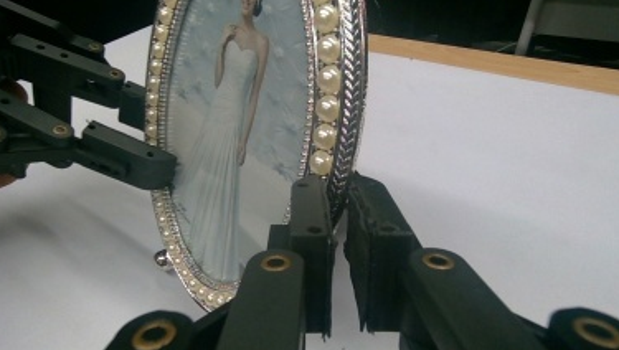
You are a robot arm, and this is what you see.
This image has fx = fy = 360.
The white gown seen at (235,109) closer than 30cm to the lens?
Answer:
yes
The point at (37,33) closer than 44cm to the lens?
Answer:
yes
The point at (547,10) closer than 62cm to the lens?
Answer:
no
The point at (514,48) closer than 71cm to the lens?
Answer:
no
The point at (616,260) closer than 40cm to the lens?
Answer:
yes
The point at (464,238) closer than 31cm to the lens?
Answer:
yes
